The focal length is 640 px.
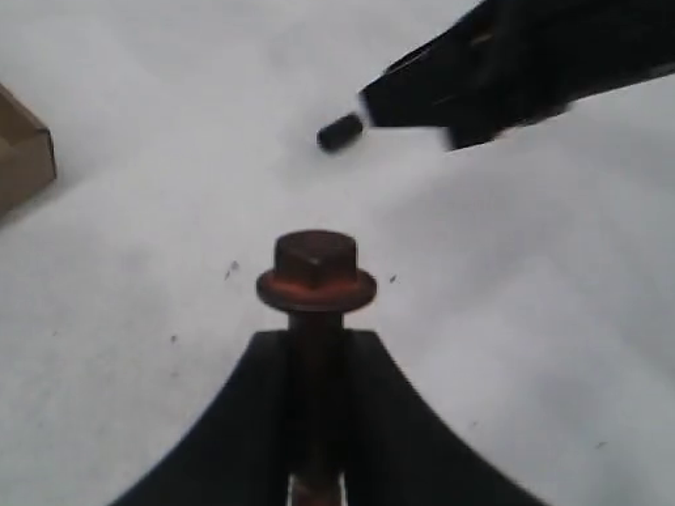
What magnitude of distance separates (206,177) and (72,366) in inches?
6.30

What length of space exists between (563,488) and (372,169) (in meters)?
0.252

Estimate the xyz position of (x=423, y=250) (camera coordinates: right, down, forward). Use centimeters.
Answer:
(6.3, -0.2, 48.1)

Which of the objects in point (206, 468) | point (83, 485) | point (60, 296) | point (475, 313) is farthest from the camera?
point (475, 313)

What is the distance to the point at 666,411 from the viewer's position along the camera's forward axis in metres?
0.469

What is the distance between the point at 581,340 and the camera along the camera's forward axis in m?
0.479

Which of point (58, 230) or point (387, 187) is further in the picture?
point (387, 187)

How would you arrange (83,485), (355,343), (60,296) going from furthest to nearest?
(60,296), (83,485), (355,343)

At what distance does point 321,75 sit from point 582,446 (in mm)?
341

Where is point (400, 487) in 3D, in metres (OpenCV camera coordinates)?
(0.007, 0.025, 0.072)

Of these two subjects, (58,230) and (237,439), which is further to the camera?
(58,230)

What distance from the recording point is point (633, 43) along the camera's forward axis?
0.814ft

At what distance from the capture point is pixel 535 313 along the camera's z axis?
1.575 ft

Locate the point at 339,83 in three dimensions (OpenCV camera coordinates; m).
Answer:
(0.002, -0.145, 0.543)

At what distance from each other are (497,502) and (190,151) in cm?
43.1

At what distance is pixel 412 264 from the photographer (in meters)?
0.472

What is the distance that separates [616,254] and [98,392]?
1.307ft

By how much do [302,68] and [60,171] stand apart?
0.218 meters

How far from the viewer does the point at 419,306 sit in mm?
457

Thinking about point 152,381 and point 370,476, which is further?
point 152,381

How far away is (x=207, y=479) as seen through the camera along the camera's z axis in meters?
0.073

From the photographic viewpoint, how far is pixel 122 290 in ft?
1.325

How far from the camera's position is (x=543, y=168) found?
0.556m
